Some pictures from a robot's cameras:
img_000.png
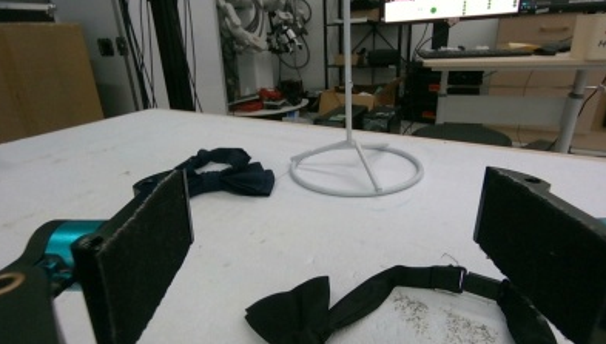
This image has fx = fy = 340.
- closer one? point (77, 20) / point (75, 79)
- Point (75, 79).
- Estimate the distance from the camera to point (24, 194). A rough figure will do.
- 331 mm.
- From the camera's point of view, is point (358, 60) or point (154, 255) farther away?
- Point (358, 60).
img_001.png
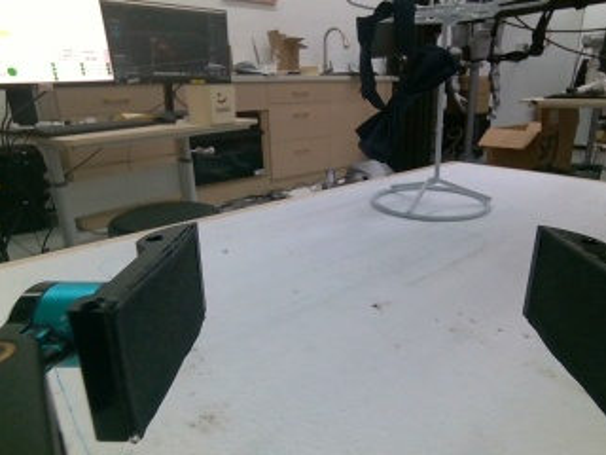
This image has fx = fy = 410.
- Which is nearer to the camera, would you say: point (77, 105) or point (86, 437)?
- Point (86, 437).
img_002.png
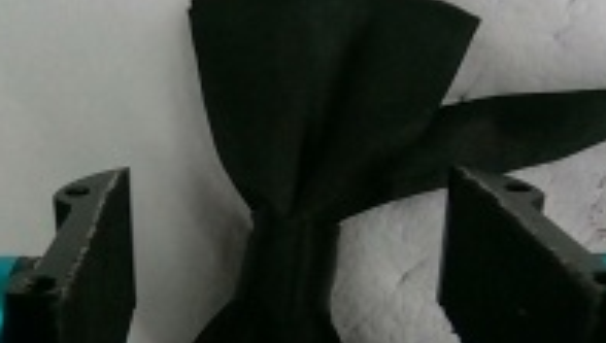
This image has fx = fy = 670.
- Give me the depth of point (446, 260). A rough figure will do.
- 96 mm.
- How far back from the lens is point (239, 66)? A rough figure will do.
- 114 mm.
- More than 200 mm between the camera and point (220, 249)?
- No.
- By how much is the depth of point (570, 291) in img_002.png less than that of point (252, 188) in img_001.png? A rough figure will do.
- 2921 mm.
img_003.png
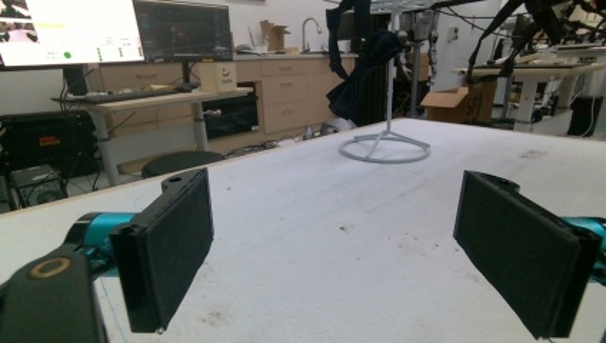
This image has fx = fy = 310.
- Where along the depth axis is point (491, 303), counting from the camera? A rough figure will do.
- 179 mm.
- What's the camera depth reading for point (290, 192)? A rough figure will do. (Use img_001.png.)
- 3002 mm.
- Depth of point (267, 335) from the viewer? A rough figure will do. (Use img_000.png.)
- 160 mm.
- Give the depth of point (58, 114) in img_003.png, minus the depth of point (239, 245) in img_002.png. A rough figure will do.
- 1902 mm.
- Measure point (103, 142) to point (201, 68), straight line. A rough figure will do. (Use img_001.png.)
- 789 mm.
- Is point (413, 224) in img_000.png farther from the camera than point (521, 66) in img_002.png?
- Yes.
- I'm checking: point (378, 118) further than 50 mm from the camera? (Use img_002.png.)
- Yes.
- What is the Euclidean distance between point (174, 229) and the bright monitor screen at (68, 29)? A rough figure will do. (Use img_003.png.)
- 1712 mm.
